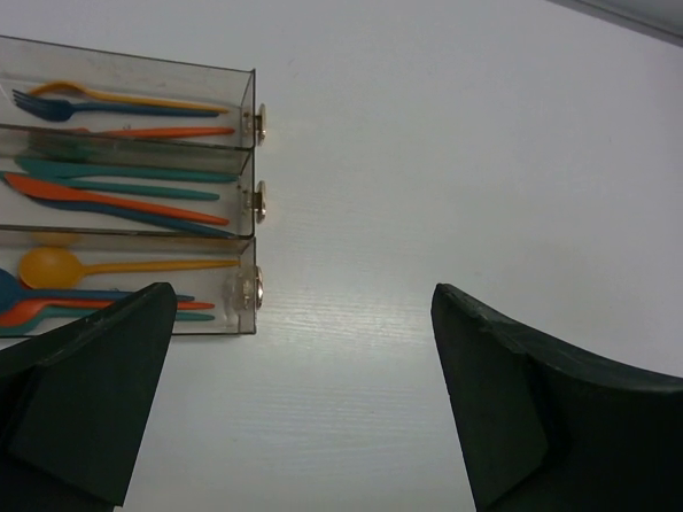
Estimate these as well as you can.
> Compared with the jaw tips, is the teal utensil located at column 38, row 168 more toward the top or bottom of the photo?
top
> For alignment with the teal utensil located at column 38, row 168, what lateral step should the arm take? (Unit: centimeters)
left: 23.2 centimeters
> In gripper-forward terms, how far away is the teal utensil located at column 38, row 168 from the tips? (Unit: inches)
8.1 inches
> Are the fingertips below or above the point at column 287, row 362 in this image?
above
